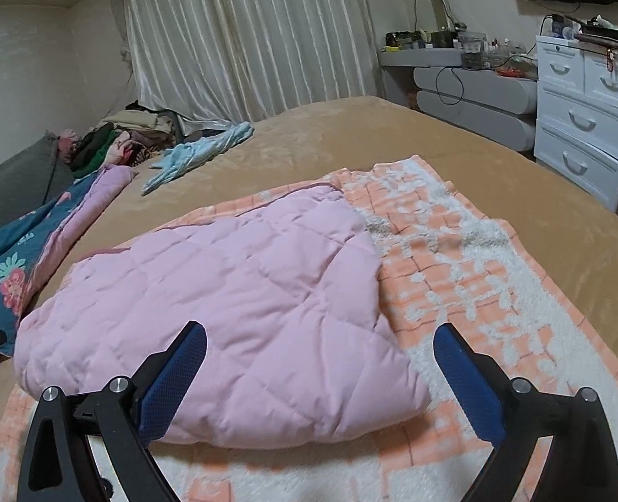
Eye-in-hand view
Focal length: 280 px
Prompt: What's the z-distance of point x=268, y=73 from the camera?
A) 3249 millimetres
B) 2148 millimetres
C) 1420 millimetres
D) 939 millimetres
Response: B

Prompt: I need to know if point x=368, y=333 is closer than 92 millimetres to the camera.
A) No
B) Yes
Response: A

Prompt: Let me know the depth of point x=328, y=88.
A) 4883 millimetres
B) 2299 millimetres
C) 10373 millimetres
D) 22033 millimetres
Response: B

Prompt: For my depth test, please say which of point x=338, y=273 and point x=245, y=371 is the farther object.
A) point x=338, y=273
B) point x=245, y=371
Response: A

Prompt: From the camera, how far is point x=124, y=207?
A) 504 millimetres
B) 906 millimetres
Response: B

Prompt: How far from the camera would you say point x=294, y=394 is?
A) 36 millimetres
B) 98 millimetres
C) 161 millimetres
D) 59 millimetres
Response: C

Prompt: How far is point x=328, y=88 from point x=124, y=207?
A) 1078 millimetres
B) 2121 millimetres
Response: B

